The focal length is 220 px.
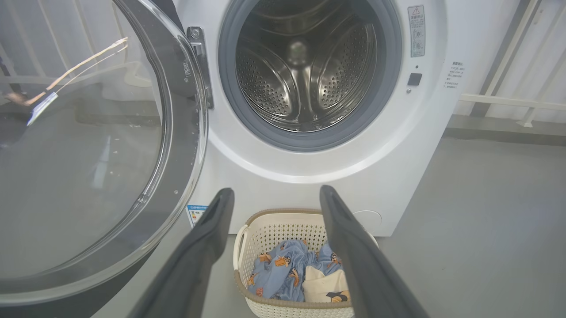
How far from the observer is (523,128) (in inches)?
48.68

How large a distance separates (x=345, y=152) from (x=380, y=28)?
0.241 metres

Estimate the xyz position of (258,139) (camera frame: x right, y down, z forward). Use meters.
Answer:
(-0.050, -0.029, 0.461)

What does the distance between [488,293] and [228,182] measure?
0.676m

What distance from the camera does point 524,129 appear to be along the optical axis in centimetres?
122.7

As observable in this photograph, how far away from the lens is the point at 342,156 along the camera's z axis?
0.486m

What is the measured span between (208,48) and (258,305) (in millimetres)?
447

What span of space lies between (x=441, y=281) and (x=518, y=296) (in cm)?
18.6

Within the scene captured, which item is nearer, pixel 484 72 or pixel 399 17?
pixel 399 17

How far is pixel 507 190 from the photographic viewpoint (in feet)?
2.795

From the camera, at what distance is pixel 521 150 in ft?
3.764

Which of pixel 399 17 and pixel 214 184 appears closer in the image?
pixel 399 17

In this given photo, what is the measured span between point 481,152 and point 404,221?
0.817m

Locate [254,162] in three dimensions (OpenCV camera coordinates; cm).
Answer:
(-6.2, 2.0, 49.0)

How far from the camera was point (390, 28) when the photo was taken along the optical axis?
352 millimetres

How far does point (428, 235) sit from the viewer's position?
648 millimetres

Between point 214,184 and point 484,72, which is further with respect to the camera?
point 484,72

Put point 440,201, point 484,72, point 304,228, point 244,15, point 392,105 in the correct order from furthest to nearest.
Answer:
point 484,72
point 440,201
point 304,228
point 392,105
point 244,15

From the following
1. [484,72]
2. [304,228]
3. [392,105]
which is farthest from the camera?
[484,72]

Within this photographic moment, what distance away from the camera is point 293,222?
1.806ft

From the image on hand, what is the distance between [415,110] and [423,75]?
0.066 m

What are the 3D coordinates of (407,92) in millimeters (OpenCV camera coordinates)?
(237, -116, 410)

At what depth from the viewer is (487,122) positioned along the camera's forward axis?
131.7cm
